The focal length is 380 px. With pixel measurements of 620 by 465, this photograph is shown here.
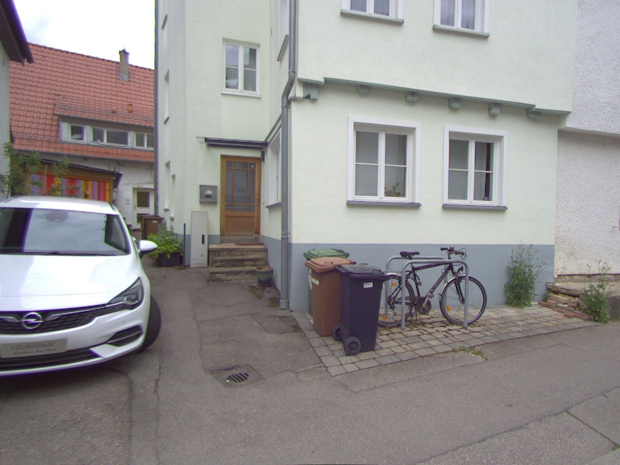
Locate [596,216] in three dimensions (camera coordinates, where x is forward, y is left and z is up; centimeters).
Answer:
(695, -547, 29)

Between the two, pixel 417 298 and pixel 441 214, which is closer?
pixel 417 298

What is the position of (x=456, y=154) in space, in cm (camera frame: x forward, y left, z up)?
(669, -262, 134)

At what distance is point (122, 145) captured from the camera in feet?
61.0

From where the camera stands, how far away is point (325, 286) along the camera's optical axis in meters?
4.59

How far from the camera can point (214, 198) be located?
8847 millimetres

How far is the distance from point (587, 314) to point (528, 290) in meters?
0.96

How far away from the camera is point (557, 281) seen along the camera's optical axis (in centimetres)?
669

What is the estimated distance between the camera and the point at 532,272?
21.2ft

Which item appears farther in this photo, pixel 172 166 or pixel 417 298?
pixel 172 166

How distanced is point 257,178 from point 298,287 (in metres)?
4.12

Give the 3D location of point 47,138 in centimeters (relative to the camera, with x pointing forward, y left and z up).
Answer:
(1726, 1127, 389)

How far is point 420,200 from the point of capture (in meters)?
6.05

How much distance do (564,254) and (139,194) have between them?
59.7ft

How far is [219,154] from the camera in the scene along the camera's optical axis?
8953mm

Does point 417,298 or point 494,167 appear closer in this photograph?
point 417,298

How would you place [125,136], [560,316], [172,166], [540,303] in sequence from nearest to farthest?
1. [560,316]
2. [540,303]
3. [172,166]
4. [125,136]

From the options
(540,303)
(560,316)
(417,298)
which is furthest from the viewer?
(540,303)

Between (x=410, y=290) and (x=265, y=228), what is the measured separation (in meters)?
3.68

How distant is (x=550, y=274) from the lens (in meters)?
6.63

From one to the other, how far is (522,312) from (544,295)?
979 millimetres

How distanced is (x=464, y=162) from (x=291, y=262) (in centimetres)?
333

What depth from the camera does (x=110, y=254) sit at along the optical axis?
412 cm
